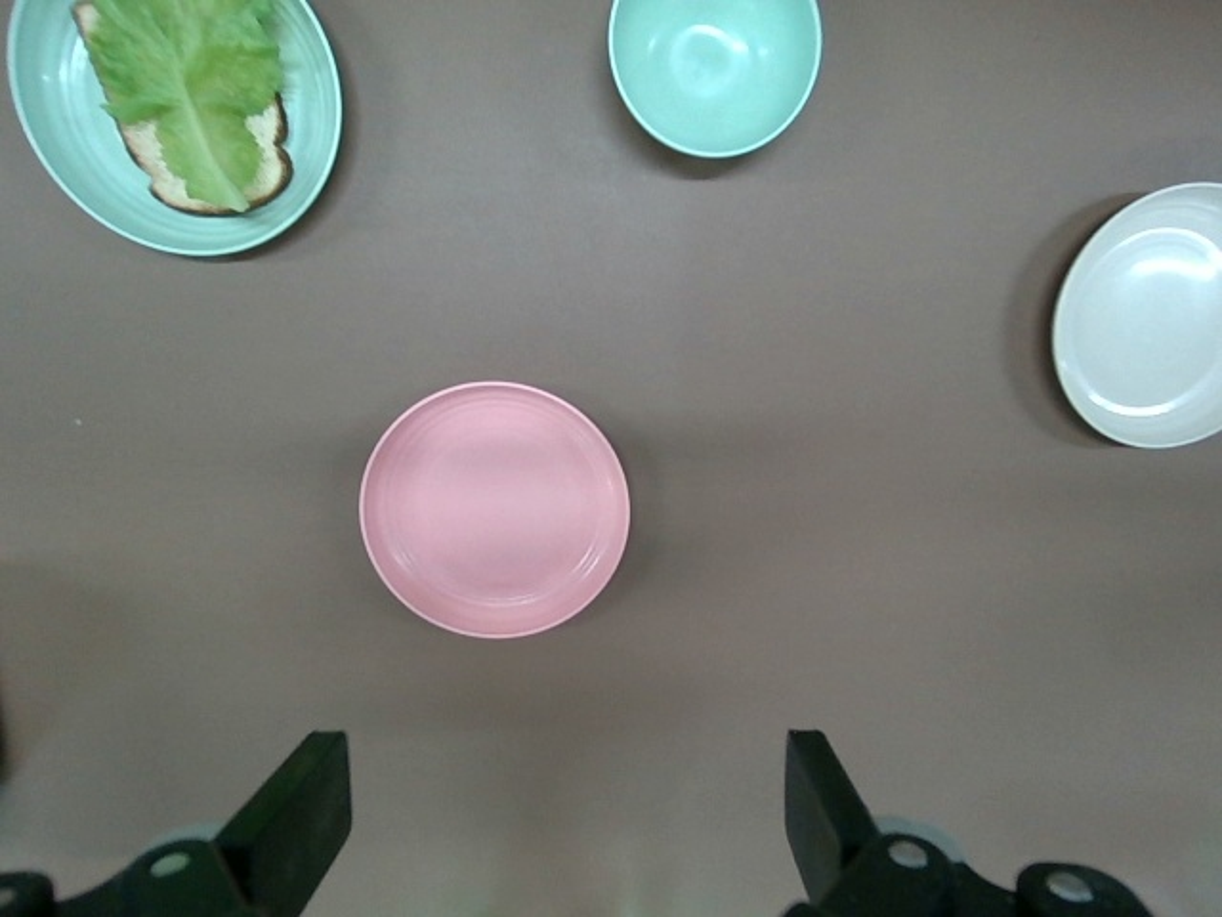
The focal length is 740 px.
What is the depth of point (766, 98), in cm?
49.1
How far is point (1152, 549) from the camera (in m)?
0.619
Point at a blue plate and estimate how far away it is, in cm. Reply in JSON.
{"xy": [58, 90], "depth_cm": 47.2}
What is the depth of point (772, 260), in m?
0.542
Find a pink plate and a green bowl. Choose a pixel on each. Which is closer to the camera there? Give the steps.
Pink plate: at (493, 488), depth ≈ 56.5 cm
Green bowl: at (715, 75), depth ≈ 49.8 cm
Depths: 49.8 < 56.5
Answer: green bowl
